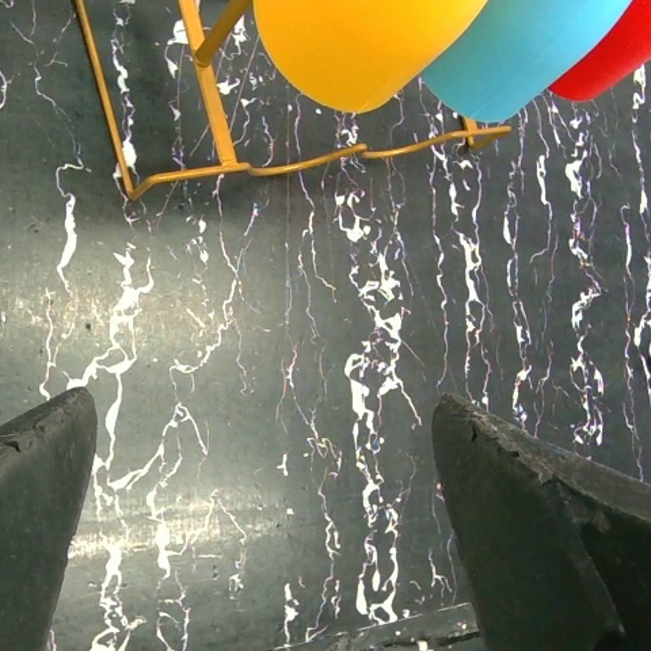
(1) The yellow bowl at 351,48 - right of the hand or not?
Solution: yep
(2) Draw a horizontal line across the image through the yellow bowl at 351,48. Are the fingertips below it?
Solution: yep
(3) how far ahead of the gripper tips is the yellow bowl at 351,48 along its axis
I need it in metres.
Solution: approx. 0.154 m
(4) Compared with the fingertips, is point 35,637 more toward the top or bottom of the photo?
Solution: bottom
